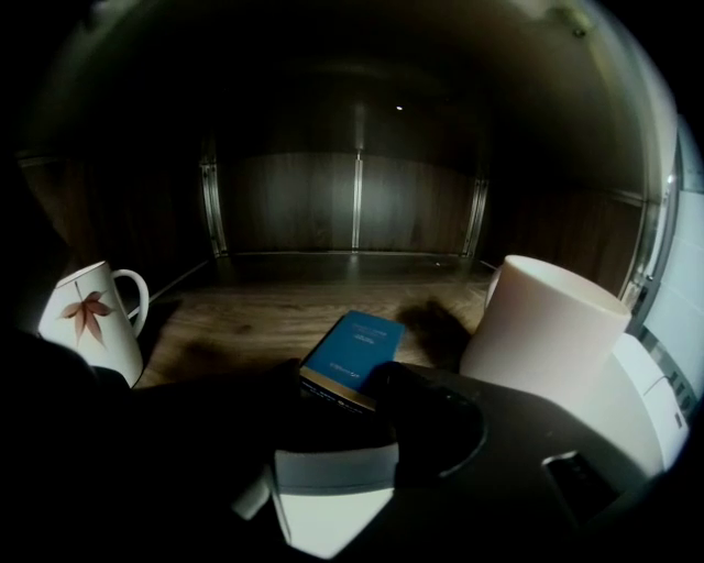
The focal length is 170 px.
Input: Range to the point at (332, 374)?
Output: 3.6 inches
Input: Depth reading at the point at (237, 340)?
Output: 5.5 inches
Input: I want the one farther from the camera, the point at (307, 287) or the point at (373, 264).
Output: The point at (373, 264)
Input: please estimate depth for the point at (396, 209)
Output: 15.5 inches
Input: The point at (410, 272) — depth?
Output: 12.6 inches
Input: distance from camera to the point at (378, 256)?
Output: 16.0 inches
